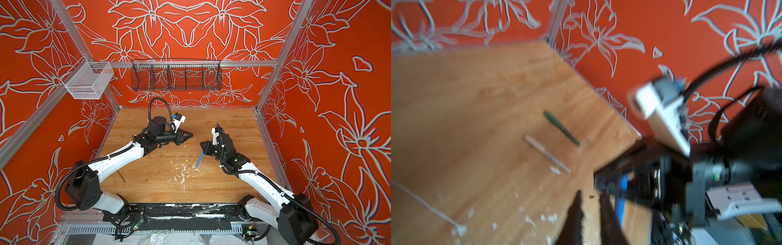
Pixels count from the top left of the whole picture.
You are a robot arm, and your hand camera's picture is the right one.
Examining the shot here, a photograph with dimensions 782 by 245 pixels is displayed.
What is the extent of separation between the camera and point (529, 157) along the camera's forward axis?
1.054ft

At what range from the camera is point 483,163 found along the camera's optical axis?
10.69 inches

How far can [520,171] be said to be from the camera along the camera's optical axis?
29.7 centimetres

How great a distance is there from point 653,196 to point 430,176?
342 mm

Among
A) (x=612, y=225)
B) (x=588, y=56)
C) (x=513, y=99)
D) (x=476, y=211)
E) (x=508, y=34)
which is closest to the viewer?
(x=612, y=225)

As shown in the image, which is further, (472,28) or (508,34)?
(508,34)

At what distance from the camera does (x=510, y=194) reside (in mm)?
266

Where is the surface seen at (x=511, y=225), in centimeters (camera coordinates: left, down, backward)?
(14.0, 17.8, -24.3)

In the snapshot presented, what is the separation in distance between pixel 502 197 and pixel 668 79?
32.7 cm

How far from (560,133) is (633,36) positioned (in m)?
0.445

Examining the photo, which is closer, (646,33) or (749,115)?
(749,115)

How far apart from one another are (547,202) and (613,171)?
0.205m

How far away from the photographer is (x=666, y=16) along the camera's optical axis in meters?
0.467

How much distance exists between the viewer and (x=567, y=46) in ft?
2.250

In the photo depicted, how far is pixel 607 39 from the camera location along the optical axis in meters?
0.586

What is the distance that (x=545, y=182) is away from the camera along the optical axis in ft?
1.021

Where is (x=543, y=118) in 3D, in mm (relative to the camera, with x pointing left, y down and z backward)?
(136, 3, -401)
